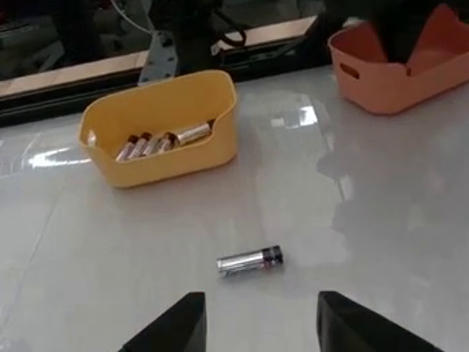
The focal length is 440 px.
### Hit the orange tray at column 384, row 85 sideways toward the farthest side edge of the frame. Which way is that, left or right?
left

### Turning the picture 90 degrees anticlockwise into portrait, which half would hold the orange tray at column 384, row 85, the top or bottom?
top

